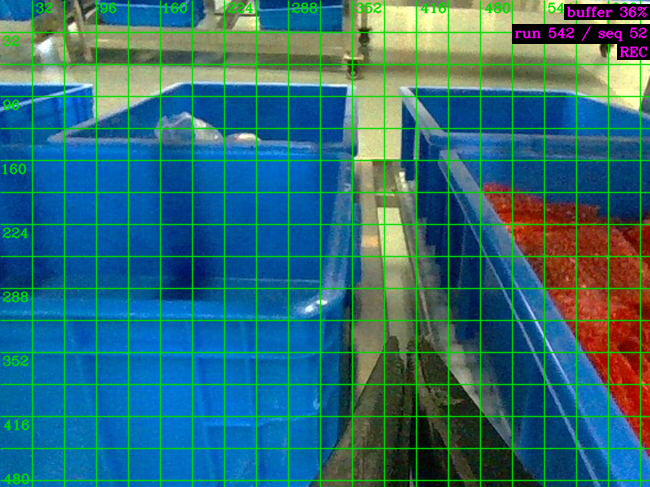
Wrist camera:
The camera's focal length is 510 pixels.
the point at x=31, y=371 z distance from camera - 11.6 inches.
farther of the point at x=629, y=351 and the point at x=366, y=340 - The point at x=366, y=340.
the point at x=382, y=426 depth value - 2.9 inches.
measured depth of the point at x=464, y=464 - 2.7 inches.
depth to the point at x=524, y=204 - 21.3 inches.
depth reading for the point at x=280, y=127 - 40.1 inches.
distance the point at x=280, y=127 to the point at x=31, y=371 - 31.1 inches.
